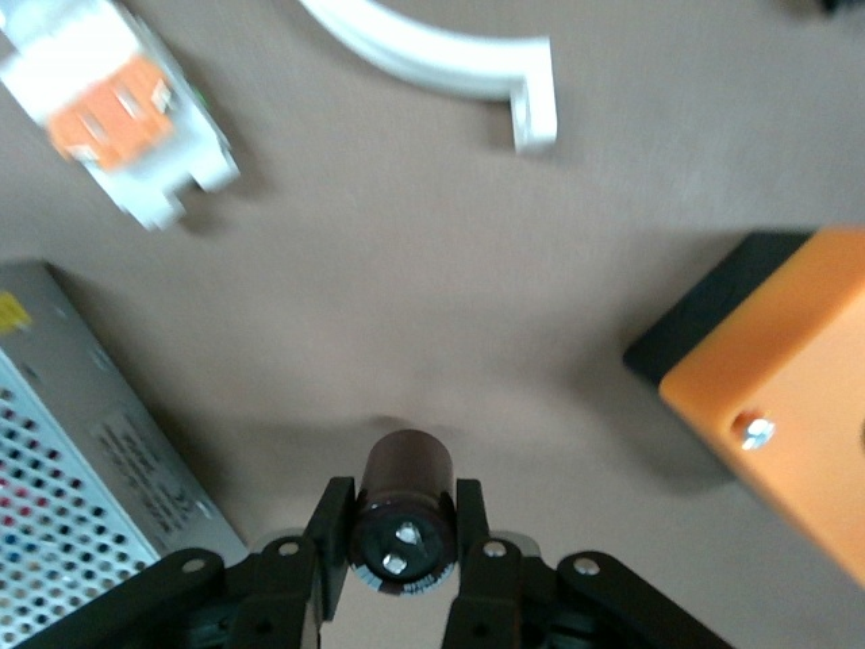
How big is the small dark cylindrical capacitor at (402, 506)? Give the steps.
Physical span ~ 5.0 cm
Edge pixels: (402, 430), (402, 591)
Span in the image = 591 - 430 = 161 px
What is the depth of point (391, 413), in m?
0.193
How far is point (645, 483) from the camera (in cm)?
20.6
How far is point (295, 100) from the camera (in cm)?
16.7
